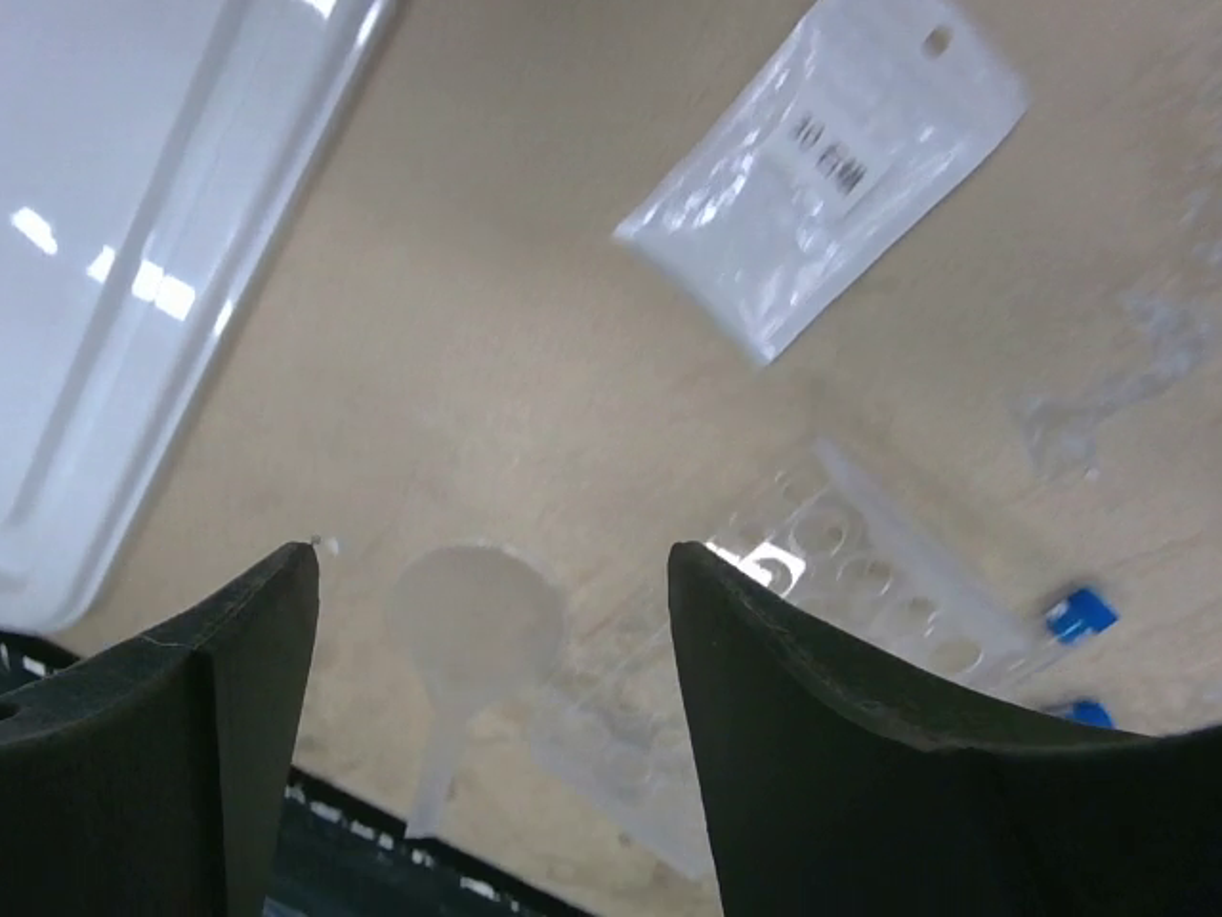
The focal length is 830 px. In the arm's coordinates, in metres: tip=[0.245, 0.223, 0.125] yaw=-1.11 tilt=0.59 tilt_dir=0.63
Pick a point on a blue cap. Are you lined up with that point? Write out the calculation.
Blue cap: pixel (1083, 616)
Where the gripper would land: (537, 407)
Offset right in the picture ≈ 0.170 m
Offset up in the picture ≈ -0.060 m
Picture right, in the arm's axes = (cos(yaw), sin(yaw)) = (cos(-1.11), sin(-1.11)) = (0.445, -0.896)
Picture up, in the arm's axes = (-sin(yaw), cos(yaw)) = (0.896, 0.445)
Move = offset right * picture right + offset up * picture up = 0.170 * (0.445, -0.896) + (-0.060) * (0.896, 0.445) = (0.022, -0.179) m
Target = tip + move = (0.245, 0.223) + (0.022, -0.179) = (0.267, 0.044) m
Length of the move = sqrt(0.022^2 + (-0.179)^2) = 0.180 m
Lined up (within 0.02 m)? 0.180 >= 0.02, so no
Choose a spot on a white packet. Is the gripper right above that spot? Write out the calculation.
White packet: pixel (881, 104)
Where the gripper would land: (537, 407)
Offset right in the picture ≈ 0.088 m
Offset up in the picture ≈ 0.086 m
Picture right, in the arm's axes = (cos(yaw), sin(yaw)) = (cos(-1.11), sin(-1.11)) = (0.445, -0.896)
Picture up, in the arm's axes = (-sin(yaw), cos(yaw)) = (0.896, 0.445)
Move = offset right * picture right + offset up * picture up = 0.088 * (0.445, -0.896) + 0.086 * (0.896, 0.445) = (0.116, -0.041) m
Target = tip + move = (0.245, 0.223) + (0.116, -0.041) = (0.361, 0.182) m
Length of the move = sqrt(0.116^2 + (-0.041)^2) = 0.123 m
Lined up (within 0.02 m)? 0.123 >= 0.02, so no
